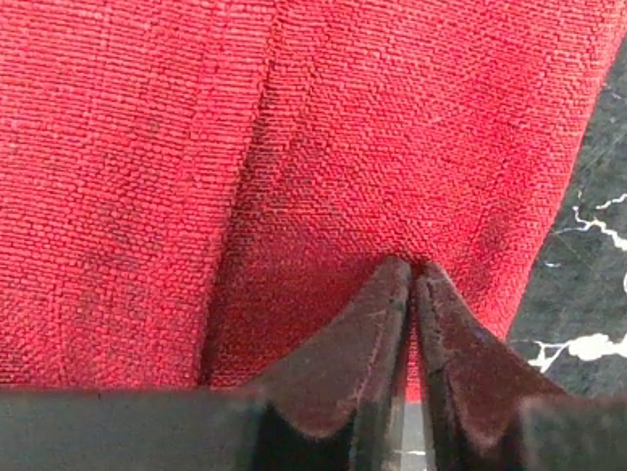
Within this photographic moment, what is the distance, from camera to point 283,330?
14.3 centimetres

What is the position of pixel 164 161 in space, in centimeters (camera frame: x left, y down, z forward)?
(2.4, -1.2, 11.7)

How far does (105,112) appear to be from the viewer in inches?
4.39

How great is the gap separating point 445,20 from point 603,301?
95mm

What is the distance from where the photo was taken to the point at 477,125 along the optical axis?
0.131 m

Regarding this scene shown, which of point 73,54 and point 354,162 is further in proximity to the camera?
point 354,162

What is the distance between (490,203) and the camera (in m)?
0.139

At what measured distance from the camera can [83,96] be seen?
0.110 m

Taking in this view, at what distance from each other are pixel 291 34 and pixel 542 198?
0.206ft

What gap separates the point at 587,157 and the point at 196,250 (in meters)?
0.087

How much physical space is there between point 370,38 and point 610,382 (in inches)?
5.15

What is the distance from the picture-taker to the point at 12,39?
10.4cm

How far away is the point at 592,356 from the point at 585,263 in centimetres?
3.3

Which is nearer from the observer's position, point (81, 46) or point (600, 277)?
point (81, 46)

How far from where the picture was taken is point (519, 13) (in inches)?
4.78

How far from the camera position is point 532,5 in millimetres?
121

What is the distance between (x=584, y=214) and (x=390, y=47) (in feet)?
0.228

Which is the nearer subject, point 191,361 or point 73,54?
point 73,54

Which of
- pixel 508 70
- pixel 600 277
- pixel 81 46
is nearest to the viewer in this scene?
pixel 81 46

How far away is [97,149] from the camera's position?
114 mm

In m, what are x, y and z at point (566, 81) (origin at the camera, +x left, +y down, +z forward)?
(-0.050, -0.030, 0.130)

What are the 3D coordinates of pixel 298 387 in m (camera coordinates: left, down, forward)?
(0.001, 0.017, 0.082)

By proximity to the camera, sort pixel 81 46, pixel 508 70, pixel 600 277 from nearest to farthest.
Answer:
pixel 81 46 → pixel 508 70 → pixel 600 277
